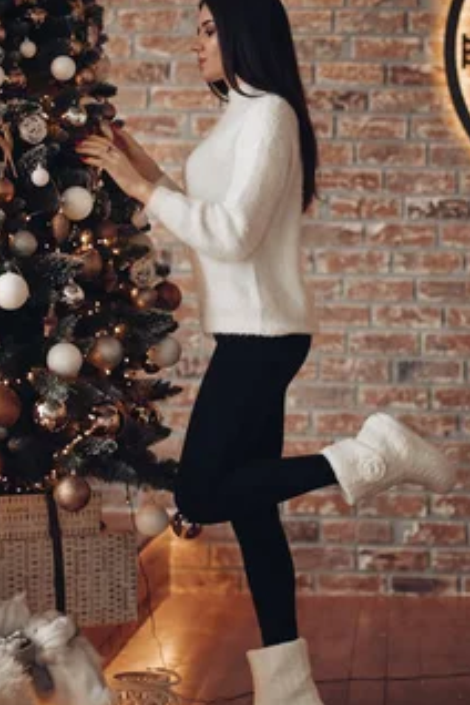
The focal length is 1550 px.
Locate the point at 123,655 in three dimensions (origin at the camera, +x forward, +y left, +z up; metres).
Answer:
(3.73, 0.26, -0.71)

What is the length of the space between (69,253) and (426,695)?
4.36ft

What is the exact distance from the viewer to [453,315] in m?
4.67

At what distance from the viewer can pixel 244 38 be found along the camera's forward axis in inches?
116

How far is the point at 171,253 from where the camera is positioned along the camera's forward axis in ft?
15.8

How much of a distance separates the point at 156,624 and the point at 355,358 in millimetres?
1032

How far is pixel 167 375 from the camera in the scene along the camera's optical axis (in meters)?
4.76

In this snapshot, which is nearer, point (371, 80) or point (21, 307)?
point (21, 307)

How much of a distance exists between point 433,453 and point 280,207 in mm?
551

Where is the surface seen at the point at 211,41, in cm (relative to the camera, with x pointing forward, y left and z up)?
(303, 5, 61)

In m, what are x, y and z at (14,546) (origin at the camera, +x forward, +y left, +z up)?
(2.82, 0.40, -0.35)

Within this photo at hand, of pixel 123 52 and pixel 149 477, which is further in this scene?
pixel 123 52

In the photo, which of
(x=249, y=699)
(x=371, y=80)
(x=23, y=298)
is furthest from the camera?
(x=371, y=80)

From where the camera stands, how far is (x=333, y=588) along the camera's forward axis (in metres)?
4.69

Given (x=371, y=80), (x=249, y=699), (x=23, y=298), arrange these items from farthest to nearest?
1. (x=371, y=80)
2. (x=249, y=699)
3. (x=23, y=298)

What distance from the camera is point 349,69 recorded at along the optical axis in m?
4.66

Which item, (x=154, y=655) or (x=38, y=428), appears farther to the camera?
(x=154, y=655)

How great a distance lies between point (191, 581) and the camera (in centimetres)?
472

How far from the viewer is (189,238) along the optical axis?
286 cm

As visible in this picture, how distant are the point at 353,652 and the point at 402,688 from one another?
360 millimetres

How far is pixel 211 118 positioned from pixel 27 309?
1.92 metres

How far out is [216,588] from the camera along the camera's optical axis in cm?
472

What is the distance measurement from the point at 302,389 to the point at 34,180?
6.57 feet
